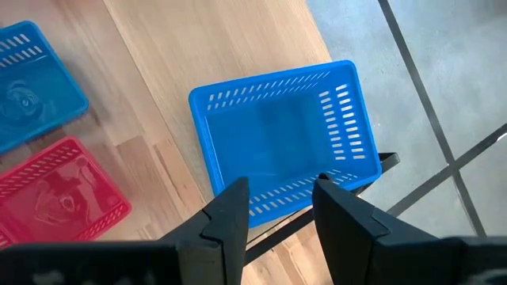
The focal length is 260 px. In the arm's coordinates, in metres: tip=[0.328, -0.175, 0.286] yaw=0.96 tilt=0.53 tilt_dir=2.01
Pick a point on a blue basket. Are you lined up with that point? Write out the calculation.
Blue basket: pixel (282, 123)
Where the gripper would land: (225, 176)
Gap right in the picture ≈ 0.058 m
Gap up in the picture ≈ 0.054 m
Picture right, in the arm's axes = (cos(yaw), sin(yaw)) = (cos(0.96), sin(0.96)) = (0.574, 0.819)
Picture up, in the arm's axes = (-sin(yaw), cos(yaw)) = (-0.819, 0.574)
Move = gap right × picture right + gap up × picture up = 0.058 × (0.574, 0.819) + 0.054 × (-0.819, 0.574) = (-0.011, 0.078) m
Goal = tip + move = (0.328, -0.175) + (-0.011, 0.078) = (0.317, -0.097) m
Length of the move = √((-0.011)² + 0.078²) = 0.079 m
Lined up (within 0.02 m)? 0.079 ≥ 0.02, so no
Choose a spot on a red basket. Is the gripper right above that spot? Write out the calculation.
Red basket: pixel (64, 204)
Where the gripper would land: (225, 176)
Gap right in the picture ≈ -0.187 m
Gap up in the picture ≈ -0.041 m
Picture right, in the arm's axes = (cos(yaw), sin(yaw)) = (cos(0.96), sin(0.96)) = (0.574, 0.819)
Picture up, in the arm's axes = (-sin(yaw), cos(yaw)) = (-0.819, 0.574)
Move = gap right × picture right + gap up × picture up = -0.187 × (0.574, 0.819) + (-0.041) × (-0.819, 0.574) = (-0.074, -0.177) m
Goal = tip + move = (0.328, -0.175) + (-0.074, -0.177) = (0.254, -0.352) m
Length of the move = √((-0.074)² + (-0.177)²) = 0.192 m
Lined up (within 0.02 m)? 0.192 ≥ 0.02, so no
